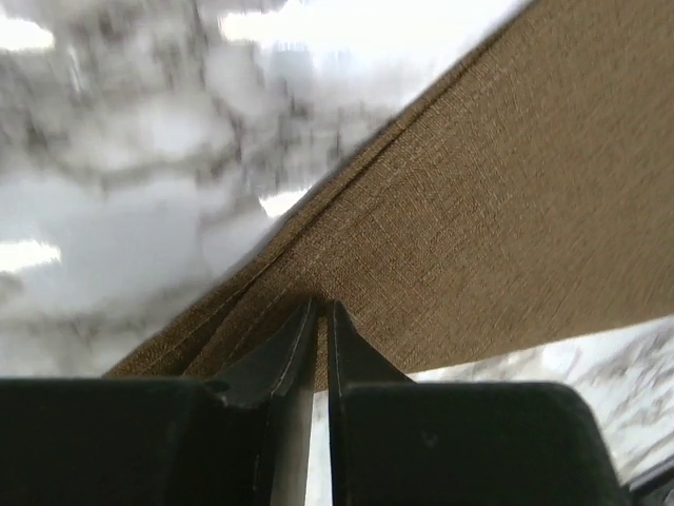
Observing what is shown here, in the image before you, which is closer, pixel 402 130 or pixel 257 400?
pixel 257 400

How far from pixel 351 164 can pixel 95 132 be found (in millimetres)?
72

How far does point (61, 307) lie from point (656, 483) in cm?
59.1

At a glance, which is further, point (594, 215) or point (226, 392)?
point (594, 215)

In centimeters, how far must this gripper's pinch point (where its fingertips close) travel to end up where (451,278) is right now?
6.0

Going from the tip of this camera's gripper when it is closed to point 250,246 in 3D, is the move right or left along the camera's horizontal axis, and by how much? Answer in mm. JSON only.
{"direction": "left", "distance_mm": 22}

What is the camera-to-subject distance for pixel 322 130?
126 millimetres

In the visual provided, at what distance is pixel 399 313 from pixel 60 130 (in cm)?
12.9

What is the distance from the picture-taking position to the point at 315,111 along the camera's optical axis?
0.12m

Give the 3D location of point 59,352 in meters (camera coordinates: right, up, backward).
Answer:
(-0.084, -0.028, -0.122)

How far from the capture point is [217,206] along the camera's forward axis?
123 millimetres

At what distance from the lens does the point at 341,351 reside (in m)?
0.10

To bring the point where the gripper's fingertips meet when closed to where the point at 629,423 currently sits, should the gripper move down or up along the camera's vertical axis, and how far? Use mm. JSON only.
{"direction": "down", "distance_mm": 120}

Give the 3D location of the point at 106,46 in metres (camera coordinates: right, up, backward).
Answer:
(-0.055, 0.049, -0.095)

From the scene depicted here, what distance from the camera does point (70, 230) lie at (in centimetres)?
10.9

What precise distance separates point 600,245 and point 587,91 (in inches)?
3.30

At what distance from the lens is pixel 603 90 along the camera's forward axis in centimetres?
16.4

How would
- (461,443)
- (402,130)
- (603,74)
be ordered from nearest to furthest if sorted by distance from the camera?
1. (461,443)
2. (402,130)
3. (603,74)

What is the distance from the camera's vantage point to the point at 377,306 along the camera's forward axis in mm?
164

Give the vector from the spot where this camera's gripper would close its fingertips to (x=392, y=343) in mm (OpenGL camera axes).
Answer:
(29, -18, -27)

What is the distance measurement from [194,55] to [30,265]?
70 millimetres

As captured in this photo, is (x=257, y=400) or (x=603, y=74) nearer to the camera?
(x=257, y=400)

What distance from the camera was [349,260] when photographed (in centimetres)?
14.9

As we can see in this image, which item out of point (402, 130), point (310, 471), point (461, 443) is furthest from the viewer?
point (310, 471)

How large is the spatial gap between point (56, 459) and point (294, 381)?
66mm

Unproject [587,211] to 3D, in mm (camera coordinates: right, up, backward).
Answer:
(116, 22, -192)

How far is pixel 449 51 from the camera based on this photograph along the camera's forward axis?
0.431 feet
